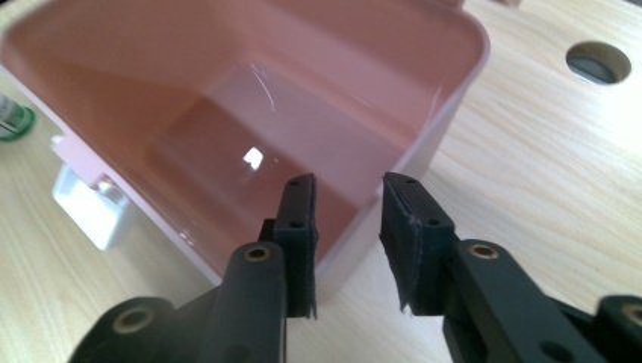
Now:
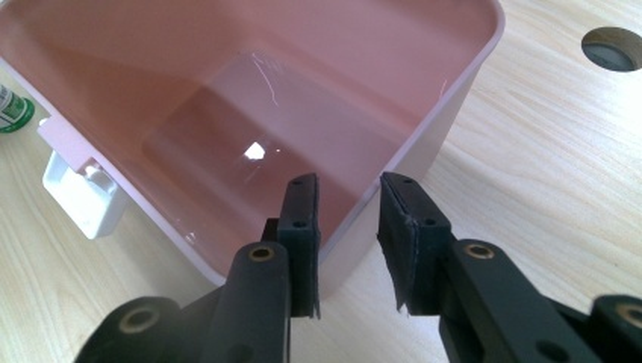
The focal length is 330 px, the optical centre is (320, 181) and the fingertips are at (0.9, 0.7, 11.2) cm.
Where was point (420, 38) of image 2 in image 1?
[412, 55]
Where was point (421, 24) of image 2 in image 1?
[414, 43]
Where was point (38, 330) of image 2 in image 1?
[43, 337]
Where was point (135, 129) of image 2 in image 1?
[137, 139]
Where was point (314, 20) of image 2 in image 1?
[311, 34]
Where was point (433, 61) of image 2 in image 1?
[425, 76]
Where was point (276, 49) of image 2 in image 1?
[274, 59]
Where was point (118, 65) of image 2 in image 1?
[121, 78]
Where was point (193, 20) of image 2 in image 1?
[193, 33]
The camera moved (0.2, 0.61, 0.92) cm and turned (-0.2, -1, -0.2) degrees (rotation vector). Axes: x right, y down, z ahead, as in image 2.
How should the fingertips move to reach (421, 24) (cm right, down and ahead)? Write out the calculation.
Match in image 1: (414, 43)
Lens distortion: small
Corrected for the turn = (414, 43) rotated by (0.2, 1, 0.2) degrees = (421, 41)
Parallax in y = 41 - 24 = 17 px
Pixels from centre = 41 - 181 = -140 px
Depth = (focal length * move down - pixels from centre * move ahead) / parallax = (330 * 0.61 - (-140) * 0.92) / 17 = (201.3 - (-128.8)) / 17 = 330.1 / 17 = 19.4 cm
Right of the camera = (x - centre x) * depth / focal length = (421 - 320) * 19.4 / 330 = 5.9 cm
Down from the camera = (y - centre y) * depth / focal length = (24 - 181) * 19.4 / 330 = -9.2 cm
From the fingertips = (right, down, depth) - fingertips = (5.9, -9.2, 19.4) - (0.9, 0.7, 11.2) = (5.0, -9.9, 8.2) cm
Between the fingers? no
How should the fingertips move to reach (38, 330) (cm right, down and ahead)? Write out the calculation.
Match in image 1: (43, 337)
Lens distortion: small, but the parallax is too slight for a reliable depth
Depth by eye: about 22.7 cm
Right of the camera: about -19.5 cm
Down from the camera: about 10.4 cm
From the fingertips = (right, down, depth) - fingertips = (-19.5, 10.4, 22.7) - (0.9, 0.7, 11.2) = (-20.4, 9.7, 11.5) cm
Between the fingers? no
